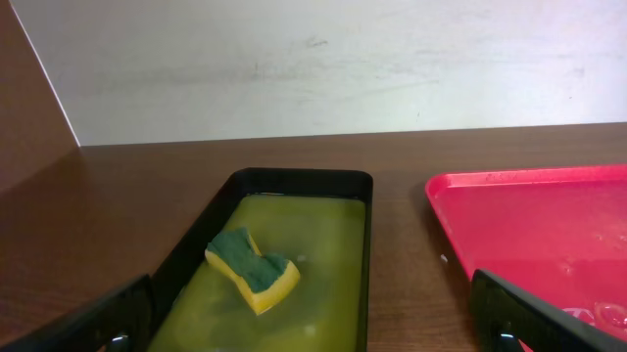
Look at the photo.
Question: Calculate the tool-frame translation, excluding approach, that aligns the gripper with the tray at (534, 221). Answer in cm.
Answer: right 25.4 centimeters and down 13.5 centimeters

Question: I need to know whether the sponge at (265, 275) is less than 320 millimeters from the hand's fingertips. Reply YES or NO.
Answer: YES

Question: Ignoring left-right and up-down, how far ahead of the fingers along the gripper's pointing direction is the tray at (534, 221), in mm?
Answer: 234 millimeters

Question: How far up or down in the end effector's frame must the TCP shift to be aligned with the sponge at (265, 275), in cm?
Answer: down 13.2 centimeters

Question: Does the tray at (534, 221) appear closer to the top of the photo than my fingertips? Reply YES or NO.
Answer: YES

